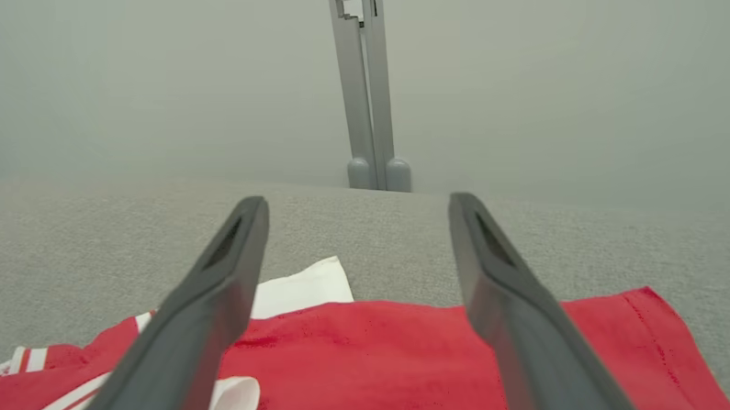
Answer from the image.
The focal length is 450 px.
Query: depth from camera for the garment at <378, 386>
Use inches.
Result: 8.2
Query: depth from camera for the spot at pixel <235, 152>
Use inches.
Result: 32.5
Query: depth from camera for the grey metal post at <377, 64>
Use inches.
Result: 26.1
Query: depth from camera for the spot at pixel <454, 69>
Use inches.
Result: 25.0
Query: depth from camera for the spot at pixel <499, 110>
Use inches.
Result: 25.6
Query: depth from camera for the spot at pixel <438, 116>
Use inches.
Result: 26.8
